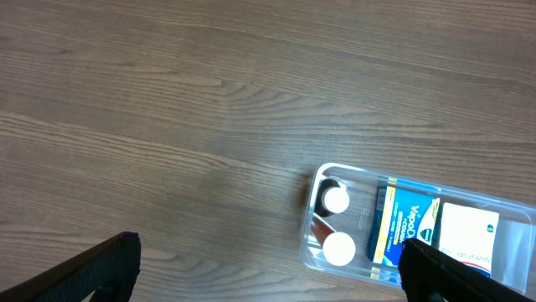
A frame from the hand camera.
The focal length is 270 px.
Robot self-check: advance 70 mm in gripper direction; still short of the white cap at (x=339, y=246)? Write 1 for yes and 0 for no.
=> 1
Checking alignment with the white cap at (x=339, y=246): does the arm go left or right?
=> Right.
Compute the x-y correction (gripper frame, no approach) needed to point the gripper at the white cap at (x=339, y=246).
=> 74 mm to the right, 143 mm down.
